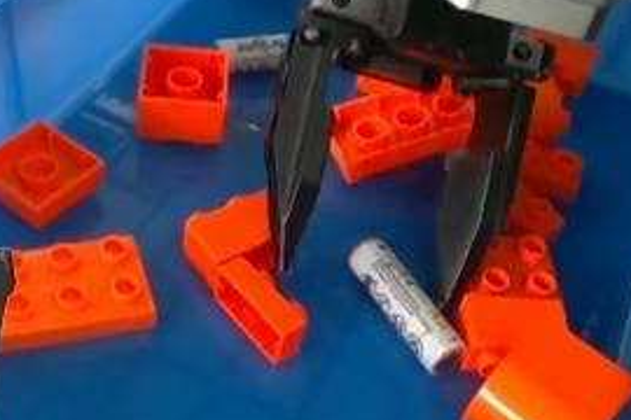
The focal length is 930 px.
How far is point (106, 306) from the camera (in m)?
0.262
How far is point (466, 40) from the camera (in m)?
0.265
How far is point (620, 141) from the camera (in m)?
0.350
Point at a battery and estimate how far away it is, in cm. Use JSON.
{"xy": [377, 267], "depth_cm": 28.0}
